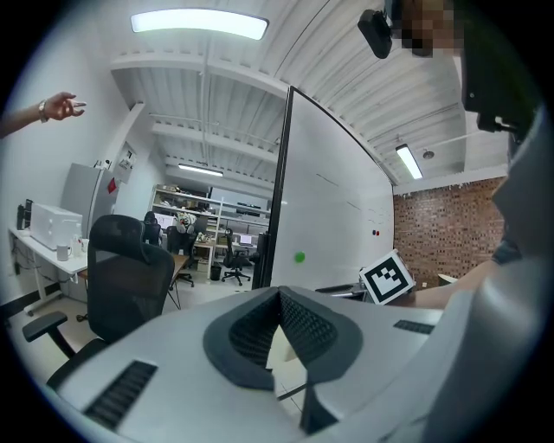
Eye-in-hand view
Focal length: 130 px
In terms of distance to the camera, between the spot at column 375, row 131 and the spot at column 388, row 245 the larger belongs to the spot at column 375, row 131.
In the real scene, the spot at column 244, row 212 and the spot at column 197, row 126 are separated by 2.88 m, point to point.
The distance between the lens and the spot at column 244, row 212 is 4.40 m.
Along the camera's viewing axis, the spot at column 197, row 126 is 2.10 m out.
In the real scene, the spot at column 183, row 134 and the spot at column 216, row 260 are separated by 3.36 m, point to point.
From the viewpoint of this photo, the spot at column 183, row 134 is 2.07 m away.
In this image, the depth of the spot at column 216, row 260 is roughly 3.59 m.
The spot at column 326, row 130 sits 0.48 m from the camera.
